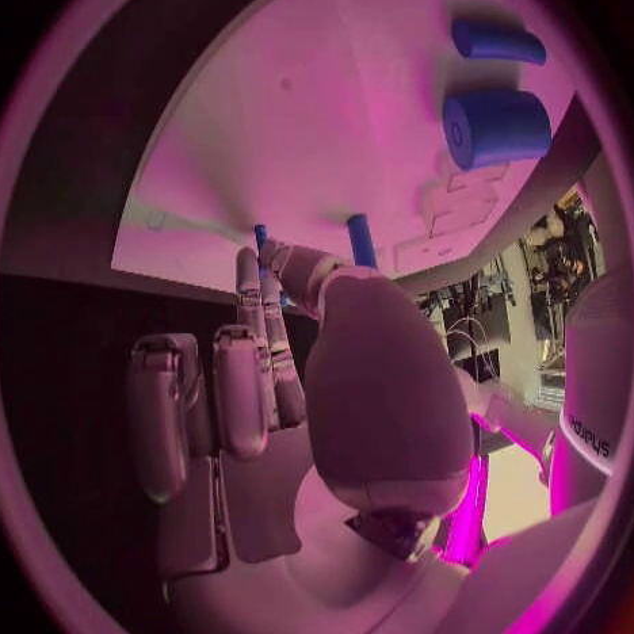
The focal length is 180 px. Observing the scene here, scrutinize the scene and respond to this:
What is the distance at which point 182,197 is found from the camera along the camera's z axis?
81 mm

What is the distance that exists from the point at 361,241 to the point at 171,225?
0.137 metres

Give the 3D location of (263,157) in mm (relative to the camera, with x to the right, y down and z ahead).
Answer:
(-27, -67, 79)

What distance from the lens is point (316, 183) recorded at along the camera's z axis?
0.343 ft

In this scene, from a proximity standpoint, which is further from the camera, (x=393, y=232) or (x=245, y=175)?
(x=393, y=232)

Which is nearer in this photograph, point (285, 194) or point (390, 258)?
point (285, 194)

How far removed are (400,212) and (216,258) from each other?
177 mm

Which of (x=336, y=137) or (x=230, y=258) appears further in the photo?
(x=230, y=258)

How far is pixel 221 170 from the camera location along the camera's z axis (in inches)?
3.02

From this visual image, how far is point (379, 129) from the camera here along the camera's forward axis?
2.91 inches

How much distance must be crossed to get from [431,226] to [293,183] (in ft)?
0.408

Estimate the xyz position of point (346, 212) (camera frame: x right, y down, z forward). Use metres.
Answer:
(0.023, -0.067, 0.136)

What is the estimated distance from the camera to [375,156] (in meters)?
0.091

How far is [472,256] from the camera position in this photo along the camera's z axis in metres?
0.316

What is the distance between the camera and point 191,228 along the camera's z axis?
108 millimetres

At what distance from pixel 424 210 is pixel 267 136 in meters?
0.142

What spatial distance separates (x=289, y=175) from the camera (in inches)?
3.69
